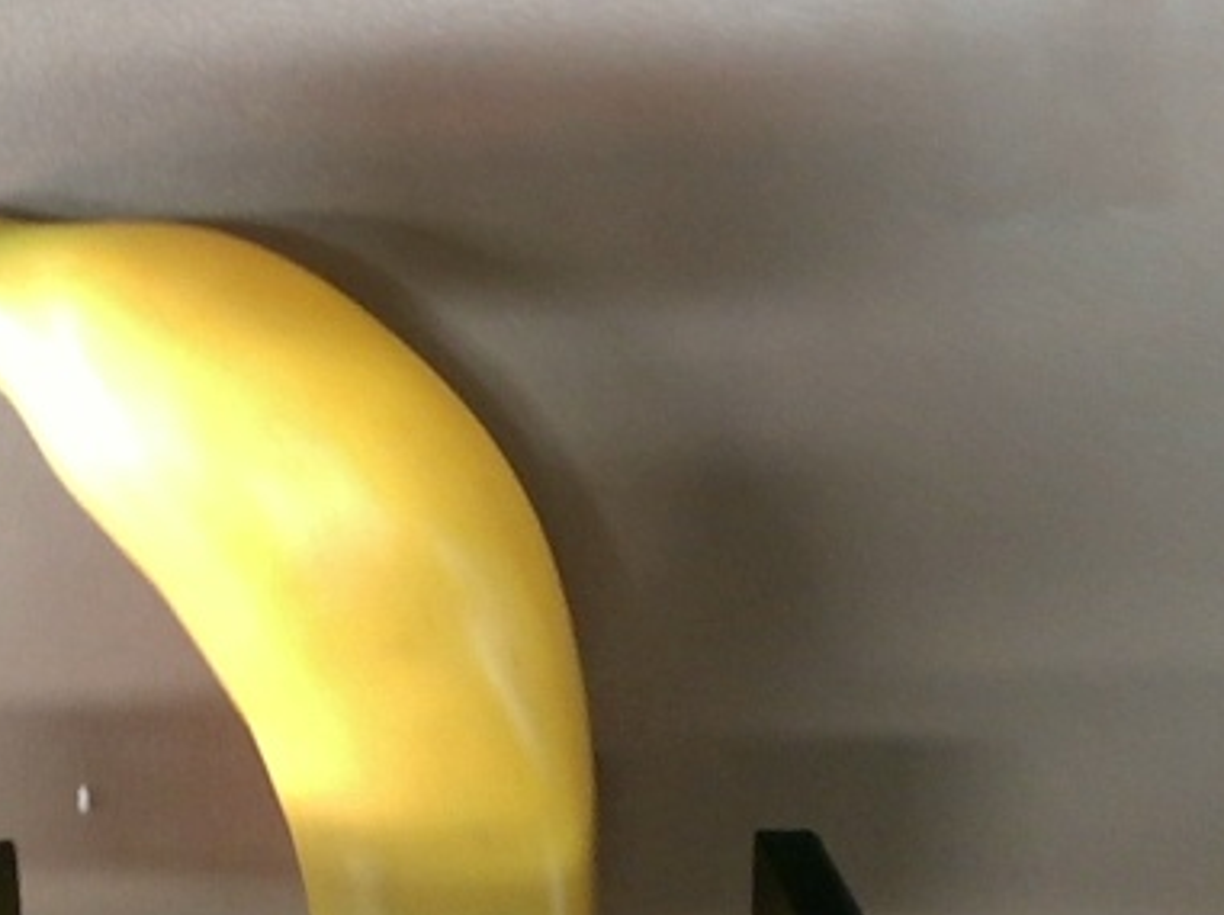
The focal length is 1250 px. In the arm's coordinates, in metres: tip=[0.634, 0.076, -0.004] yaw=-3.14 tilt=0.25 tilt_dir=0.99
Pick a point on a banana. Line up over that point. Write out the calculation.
Banana: at (338, 637)
Going straight down, the gripper lands at: (394, 863)
Error right in the picture ~ 0.001 m
Error up in the picture ~ 0.046 m
Picture right, in the arm's axes = (cos(yaw), sin(yaw)) = (cos(-3.14), sin(-3.14)) = (-1.000, -0.002)
Picture up, in the arm's axes = (-sin(yaw), cos(yaw)) = (0.002, -1.000)
Move = error right * picture right + error up * picture up = 0.001 * (-1.000, -0.002) + 0.046 * (0.002, -1.000) = (-0.001, -0.046) m
Goal = tip + move = (0.634, 0.076) + (-0.001, -0.046) = (0.633, 0.030) m
Length of the move = sqrt((-0.001)**2 + (-0.046)**2) = 0.046 m
Lined up to begin with (within 0.02 m)? 0.046 >= 0.02, so no
